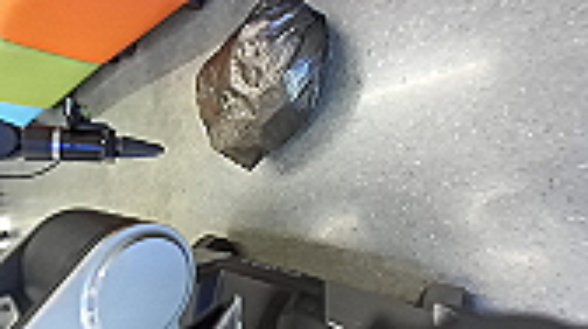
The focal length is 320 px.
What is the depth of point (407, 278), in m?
0.618
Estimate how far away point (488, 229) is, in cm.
54.8
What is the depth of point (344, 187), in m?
0.705
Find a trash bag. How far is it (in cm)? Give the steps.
Position in the image: (264, 82)
Endpoints: (226, 45), (307, 117)
Size in the image = sqrt((307 - 226)^2 + (117 - 45)^2) = 108 px
True size: about 23.2 cm
Distance = focal length * true size / size in the image = 320 * 23.2 / 108 = 68.7 cm
